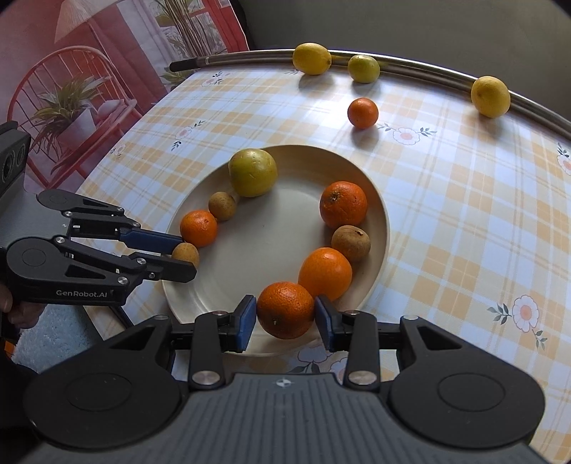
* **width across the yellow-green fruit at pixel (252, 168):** 1.7 inches
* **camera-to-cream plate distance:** 9.1 inches
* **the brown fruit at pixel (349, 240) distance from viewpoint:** 7.3 inches
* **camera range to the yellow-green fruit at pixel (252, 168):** 9.1 inches
